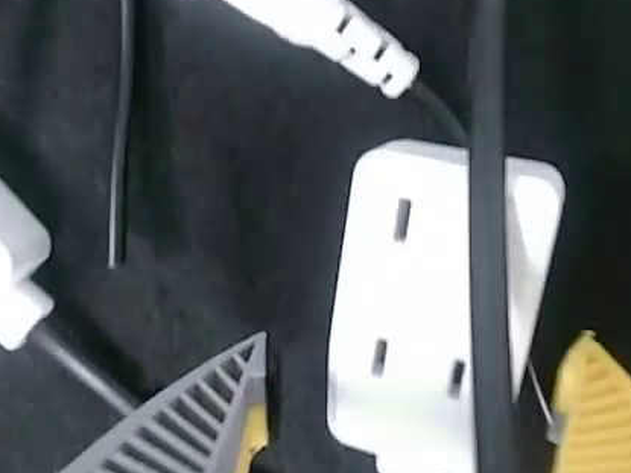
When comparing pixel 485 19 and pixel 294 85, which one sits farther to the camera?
pixel 294 85

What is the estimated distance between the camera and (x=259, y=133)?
0.405 feet

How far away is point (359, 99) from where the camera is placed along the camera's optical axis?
121mm

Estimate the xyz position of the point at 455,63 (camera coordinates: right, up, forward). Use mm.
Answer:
(24, 29, 118)

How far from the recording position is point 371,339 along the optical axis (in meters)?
0.107

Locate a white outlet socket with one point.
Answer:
(424,295)

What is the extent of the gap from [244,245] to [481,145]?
5.0cm

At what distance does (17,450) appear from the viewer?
140 millimetres

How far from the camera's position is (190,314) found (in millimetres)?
131

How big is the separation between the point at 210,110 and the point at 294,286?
35 millimetres

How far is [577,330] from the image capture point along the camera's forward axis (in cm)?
12.3

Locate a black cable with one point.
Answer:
(491,183)

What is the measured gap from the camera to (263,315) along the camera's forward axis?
12.9 centimetres

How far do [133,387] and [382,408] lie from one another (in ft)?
0.177

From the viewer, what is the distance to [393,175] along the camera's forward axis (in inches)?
4.06

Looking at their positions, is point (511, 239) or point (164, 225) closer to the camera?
point (511, 239)

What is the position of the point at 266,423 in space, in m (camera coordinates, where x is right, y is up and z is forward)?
(-0.008, -0.031, 0.114)

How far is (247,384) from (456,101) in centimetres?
5.9
